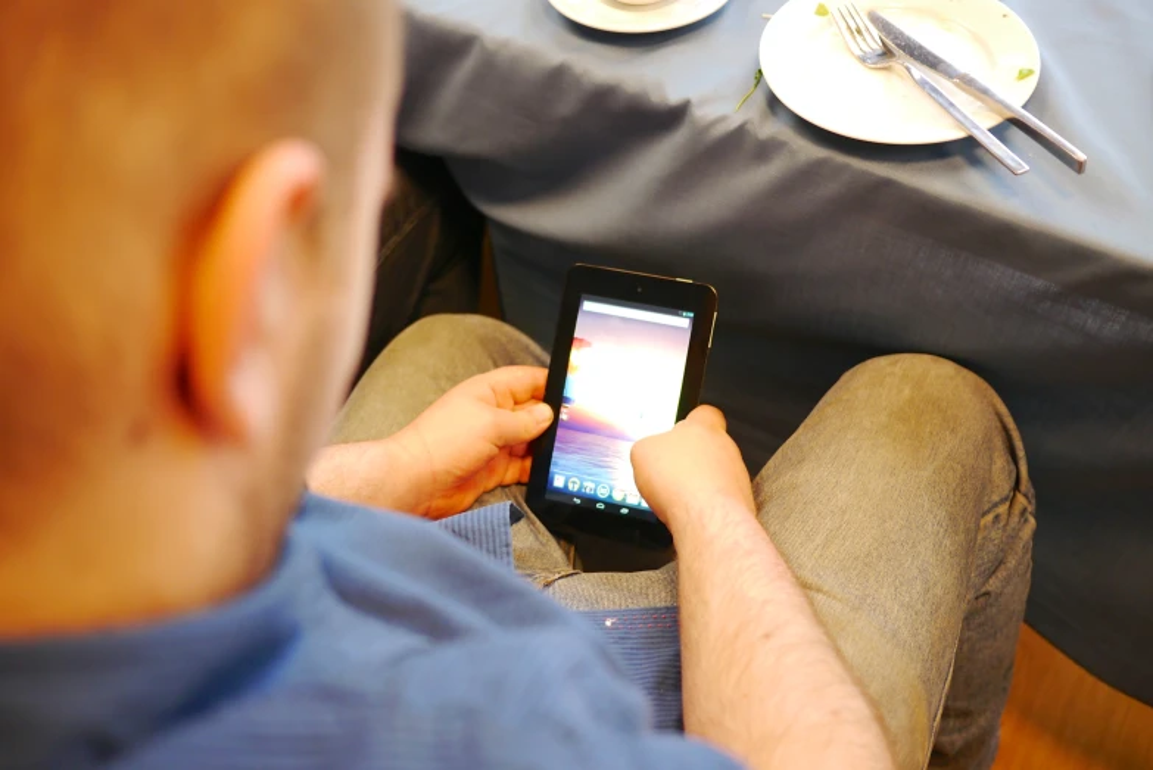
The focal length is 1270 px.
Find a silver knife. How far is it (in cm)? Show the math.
Pixel: (968, 83)
Opposite edges: (869, 18), (1087, 161)
Apparent span = √((1087 - 869)² + (161 - 18)²) = 261 px
True span ≈ 17.4 cm
Depth = focal length × true span / apparent span = 1270 × 17.4 / 261 = 84.7 cm
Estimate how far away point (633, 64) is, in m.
0.89
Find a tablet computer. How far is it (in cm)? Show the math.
Pixel: (616, 395)
Opposite edges: (577, 527), (651, 277)
Apparent span = √((651 - 577)² + (527 - 277)²) = 261 px
True span ≈ 20.2 cm
Depth = focal length × true span / apparent span = 1270 × 20.2 / 261 = 98.3 cm
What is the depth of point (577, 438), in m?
0.98
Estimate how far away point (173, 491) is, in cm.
53.2
